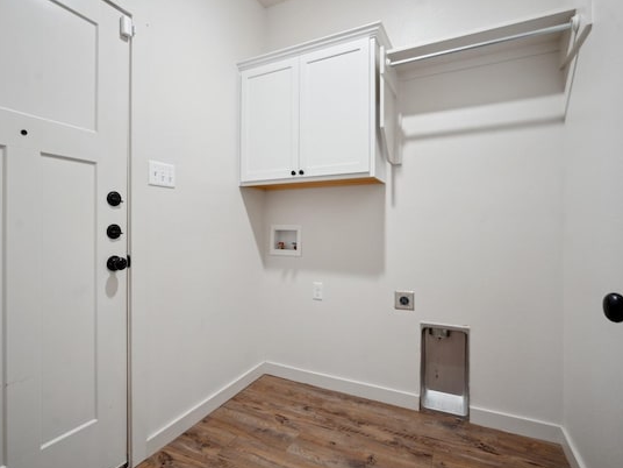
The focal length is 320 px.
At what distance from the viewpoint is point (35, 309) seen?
1103mm

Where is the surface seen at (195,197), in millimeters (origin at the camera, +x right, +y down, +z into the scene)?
(-672, -211, 1812)

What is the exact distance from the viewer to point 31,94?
1.09 m

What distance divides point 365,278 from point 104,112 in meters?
1.70

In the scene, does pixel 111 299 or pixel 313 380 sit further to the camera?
pixel 313 380

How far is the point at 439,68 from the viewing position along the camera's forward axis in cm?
194

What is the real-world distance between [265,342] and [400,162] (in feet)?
5.36

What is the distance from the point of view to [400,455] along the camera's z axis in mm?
1585

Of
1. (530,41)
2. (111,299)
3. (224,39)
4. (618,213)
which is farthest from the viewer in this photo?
(224,39)

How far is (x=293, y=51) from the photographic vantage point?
6.57 ft

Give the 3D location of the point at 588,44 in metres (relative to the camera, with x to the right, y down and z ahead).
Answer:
(1.13, -0.78, 1.39)

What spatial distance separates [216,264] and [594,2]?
215 centimetres

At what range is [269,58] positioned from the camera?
2076 mm

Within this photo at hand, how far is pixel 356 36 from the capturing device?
1.84m

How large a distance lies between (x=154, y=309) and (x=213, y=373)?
656mm

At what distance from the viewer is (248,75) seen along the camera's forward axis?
2.14 m

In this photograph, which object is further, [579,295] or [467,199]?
[467,199]

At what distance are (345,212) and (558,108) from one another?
4.08 ft

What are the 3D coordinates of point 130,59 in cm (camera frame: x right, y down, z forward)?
(-83, -80, 143)

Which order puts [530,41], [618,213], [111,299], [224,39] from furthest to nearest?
[224,39]
[530,41]
[111,299]
[618,213]

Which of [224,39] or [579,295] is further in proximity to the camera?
[224,39]

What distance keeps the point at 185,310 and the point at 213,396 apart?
0.61 m

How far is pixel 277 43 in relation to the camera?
244 centimetres
